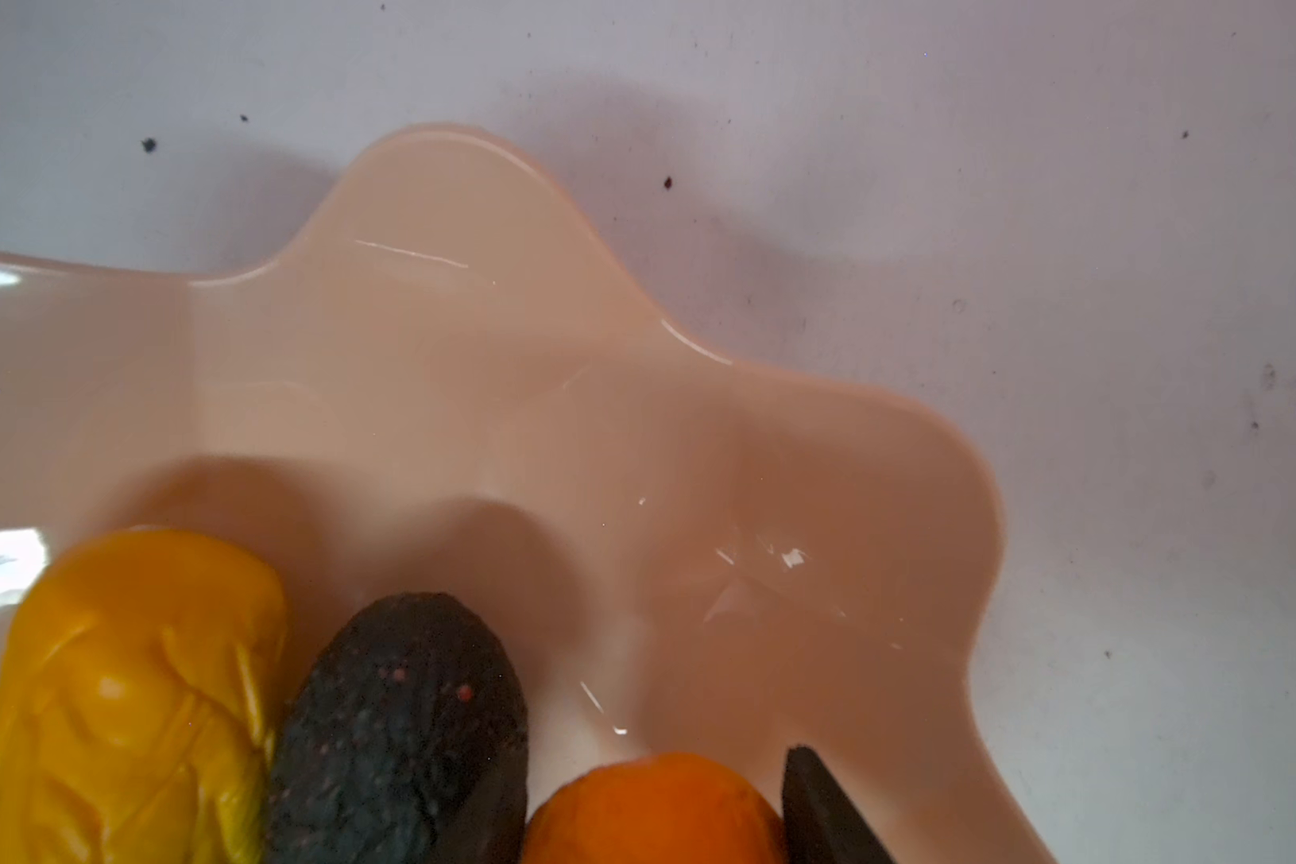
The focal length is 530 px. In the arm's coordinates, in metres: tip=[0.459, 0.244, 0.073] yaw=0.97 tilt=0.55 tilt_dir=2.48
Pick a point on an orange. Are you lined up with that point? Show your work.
Orange: pixel (659, 851)
Where the gripper would land: (644, 778)
Offset right in the picture ≈ 0.001 m
Offset up in the picture ≈ 0.000 m
Picture right, in the arm's axes = (cos(yaw), sin(yaw)) = (cos(0.97), sin(0.97)) = (0.565, 0.825)
Picture up, in the arm's axes = (-sin(yaw), cos(yaw)) = (-0.825, 0.565)
Move = offset right · picture right + offset up · picture up = 0.001 · (0.565, 0.825) + 0.000 · (-0.825, 0.565) = (0.001, 0.001) m
Goal = tip + move = (0.459, 0.244) + (0.001, 0.001) = (0.460, 0.245) m
Distance to move = √(0.001² + 0.001²) = 0.001 m
Lined up (within 0.02 m)? 0.001 < 0.02, so yes
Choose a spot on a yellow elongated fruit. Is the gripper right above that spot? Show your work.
Yellow elongated fruit: pixel (130, 744)
Where the gripper would land: (644, 778)
Offset right in the picture ≈ -0.086 m
Offset up in the picture ≈ 0.008 m
Picture right, in the arm's axes = (cos(yaw), sin(yaw)) = (cos(0.97), sin(0.97)) = (0.565, 0.825)
Picture up, in the arm's axes = (-sin(yaw), cos(yaw)) = (-0.825, 0.565)
Move = offset right · picture right + offset up · picture up = -0.086 · (0.565, 0.825) + 0.008 · (-0.825, 0.565) = (-0.055, -0.066) m
Goal = tip + move = (0.459, 0.244) + (-0.055, -0.066) = (0.404, 0.178) m
Distance to move = √((-0.055)² + (-0.066)²) = 0.086 m
Lined up (within 0.02 m)? 0.086 ≥ 0.02, so no
